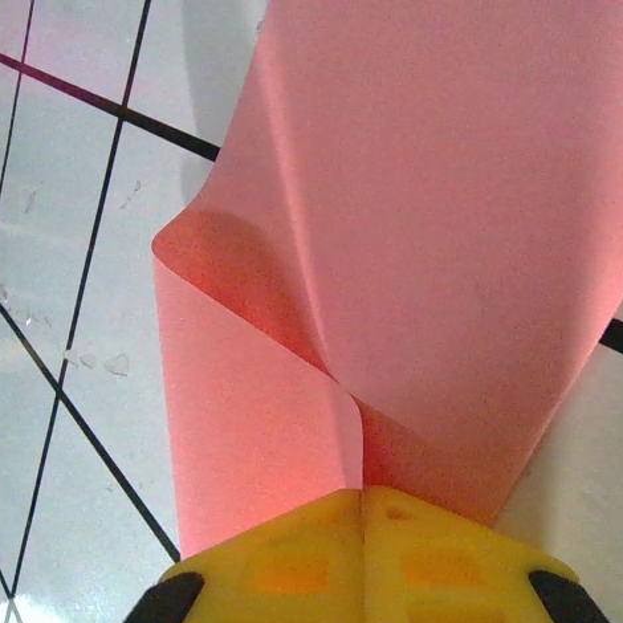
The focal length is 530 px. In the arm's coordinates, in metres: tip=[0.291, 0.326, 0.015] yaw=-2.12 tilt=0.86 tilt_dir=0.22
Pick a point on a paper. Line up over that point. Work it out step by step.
Paper: pixel (456, 199)
Where the gripper would land: (376, 511)
Offset right in the image ≈ 0.021 m
Offset up in the image ≈ 0.054 m
Image right, in the arm's axes = (cos(yaw), sin(yaw)) = (cos(-2.12), sin(-2.12)) = (-0.522, -0.853)
Image up, in the arm's axes = (-sin(yaw), cos(yaw)) = (0.853, -0.522)
Move = offset right × image right + offset up × image up = 0.021 × (-0.522, -0.853) + 0.054 × (0.853, -0.522) = (0.035, -0.046) m
Goal = tip + move = (0.291, 0.326) + (0.035, -0.046) = (0.326, 0.280) m
Distance to move = √(0.035² + (-0.046)²) = 0.058 m
Lined up to begin with (within 0.02 m)? 0.058 ≥ 0.02, so no
